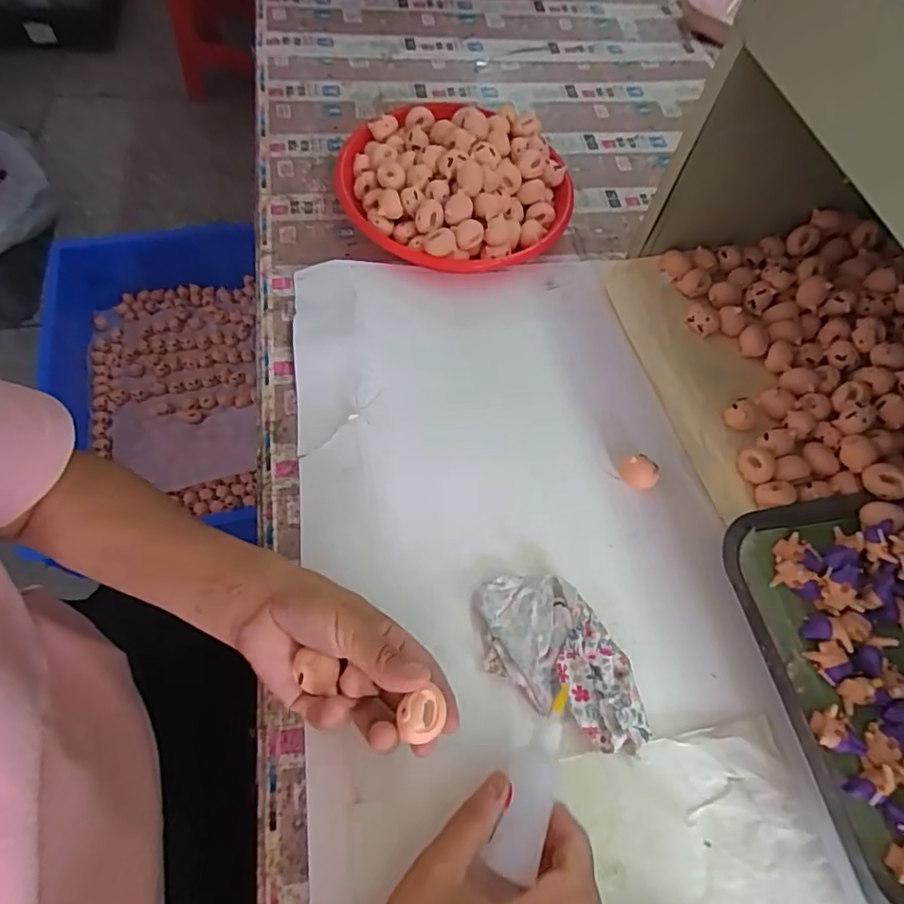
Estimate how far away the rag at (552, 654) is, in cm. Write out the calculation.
Opposite edges: (482, 583), (644, 744)
True size ≈ 15.9 cm
Apparent size = √((644 − 482)² + (744 − 583)²) = 228 px
Focal length ≈ 550 px
Distance = focal length × true size / apparent size = 550 × 15.9 / 228 = 38.4 cm
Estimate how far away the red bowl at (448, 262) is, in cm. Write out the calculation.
Opposite edges: (334, 187), (573, 187)
True size ≈ 24.5 cm
Apparent size = 573 − 334 = 239 px
Distance = focal length × true size / apparent size = 550 × 24.5 / 239 = 56.4 cm
